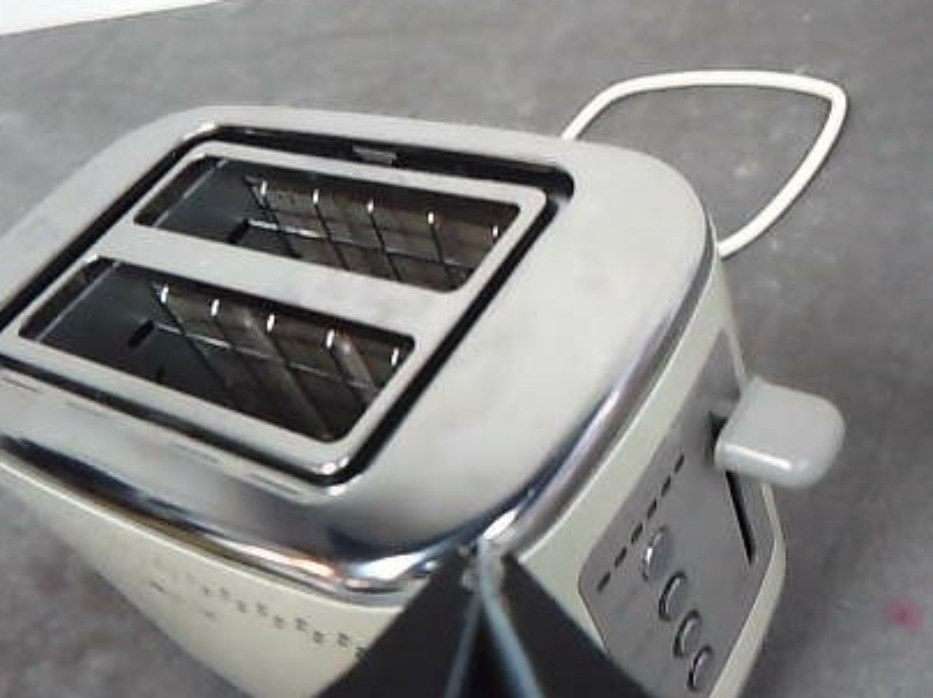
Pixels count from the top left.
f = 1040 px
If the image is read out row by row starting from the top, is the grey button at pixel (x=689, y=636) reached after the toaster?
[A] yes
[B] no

[A]

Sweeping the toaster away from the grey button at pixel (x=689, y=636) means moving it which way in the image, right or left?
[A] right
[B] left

[B]

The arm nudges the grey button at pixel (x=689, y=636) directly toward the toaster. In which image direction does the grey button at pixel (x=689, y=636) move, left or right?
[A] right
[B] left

[B]

